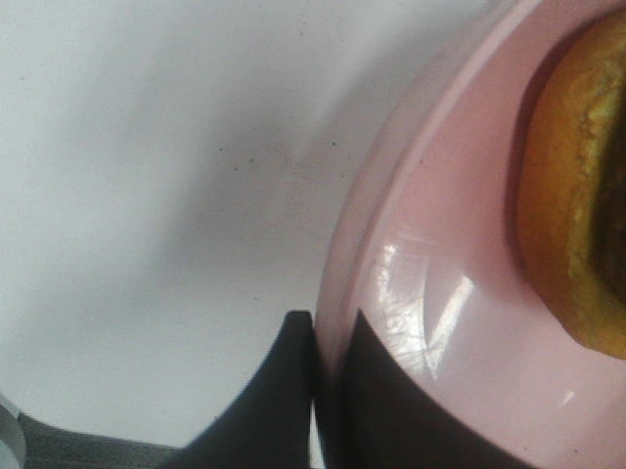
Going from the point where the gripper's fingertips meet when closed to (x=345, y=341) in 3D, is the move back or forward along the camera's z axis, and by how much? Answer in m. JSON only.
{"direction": "back", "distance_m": 0.023}

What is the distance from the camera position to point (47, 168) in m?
0.15

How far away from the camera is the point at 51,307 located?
15.5 cm

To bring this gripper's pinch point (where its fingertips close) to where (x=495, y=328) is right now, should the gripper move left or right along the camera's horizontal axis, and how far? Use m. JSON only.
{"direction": "right", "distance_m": 0.051}

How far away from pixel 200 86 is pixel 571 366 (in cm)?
14.5

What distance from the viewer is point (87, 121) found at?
5.80 inches

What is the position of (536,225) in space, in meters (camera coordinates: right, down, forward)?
(0.058, 0.002, 0.127)

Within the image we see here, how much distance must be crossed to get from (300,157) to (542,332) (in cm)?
9.8

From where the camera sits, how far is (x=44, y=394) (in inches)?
6.32

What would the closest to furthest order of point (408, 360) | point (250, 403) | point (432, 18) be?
point (250, 403), point (408, 360), point (432, 18)

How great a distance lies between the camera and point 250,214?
0.583 ft

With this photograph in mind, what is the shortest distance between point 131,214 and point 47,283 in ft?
0.11

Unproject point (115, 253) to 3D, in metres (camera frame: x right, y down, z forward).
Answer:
(-0.064, 0.012, 0.160)

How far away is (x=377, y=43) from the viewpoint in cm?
18.6

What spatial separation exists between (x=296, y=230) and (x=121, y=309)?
0.221 feet

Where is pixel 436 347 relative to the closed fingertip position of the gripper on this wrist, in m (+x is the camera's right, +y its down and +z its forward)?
(0.033, 0.004, 0.013)

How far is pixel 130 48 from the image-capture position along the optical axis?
0.485ft

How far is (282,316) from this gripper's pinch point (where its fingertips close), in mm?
75

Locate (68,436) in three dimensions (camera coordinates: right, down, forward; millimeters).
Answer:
(-83, 74, 168)

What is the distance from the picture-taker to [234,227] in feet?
0.58

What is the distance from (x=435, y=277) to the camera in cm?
13.0

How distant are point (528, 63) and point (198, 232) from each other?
11.3 cm

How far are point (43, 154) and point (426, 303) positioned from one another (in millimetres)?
117

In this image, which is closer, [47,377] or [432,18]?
[47,377]

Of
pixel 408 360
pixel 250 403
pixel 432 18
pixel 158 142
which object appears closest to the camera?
pixel 250 403

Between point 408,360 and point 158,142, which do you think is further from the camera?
point 158,142
